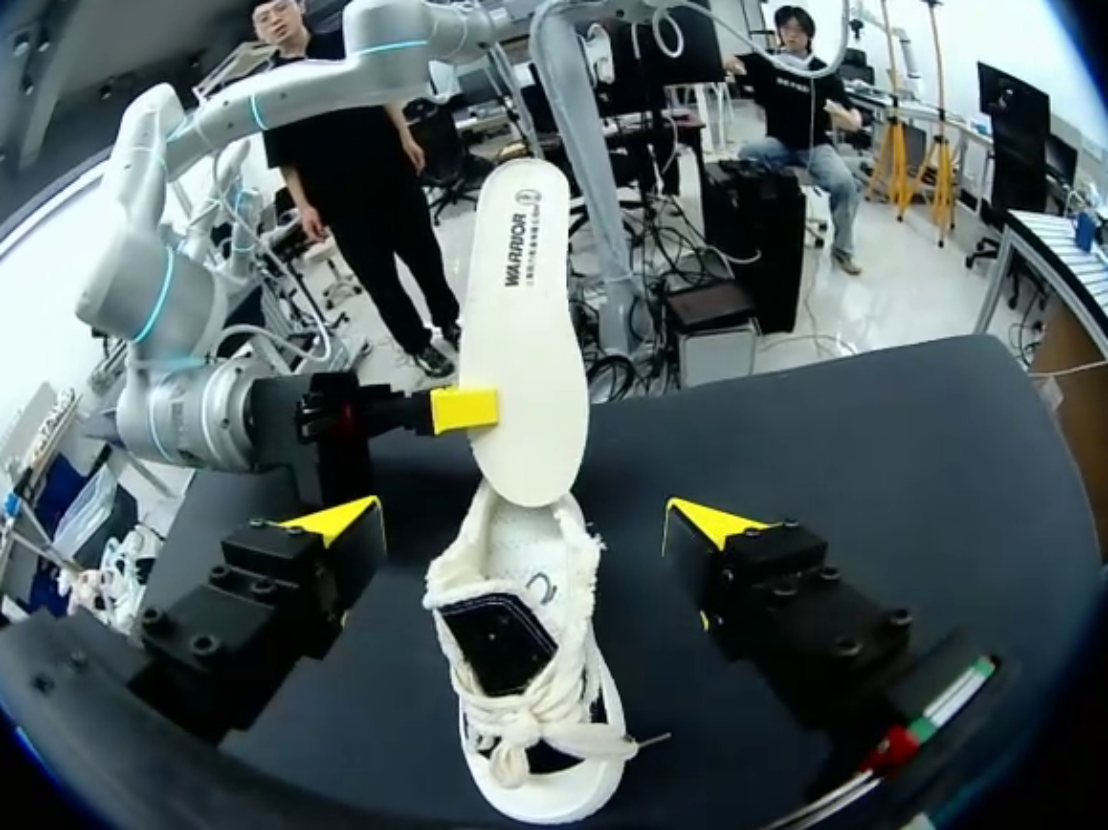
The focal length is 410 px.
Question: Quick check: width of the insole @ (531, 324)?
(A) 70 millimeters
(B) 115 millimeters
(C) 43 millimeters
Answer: A

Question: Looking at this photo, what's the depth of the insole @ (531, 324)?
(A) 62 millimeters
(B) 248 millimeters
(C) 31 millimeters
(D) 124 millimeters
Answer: B

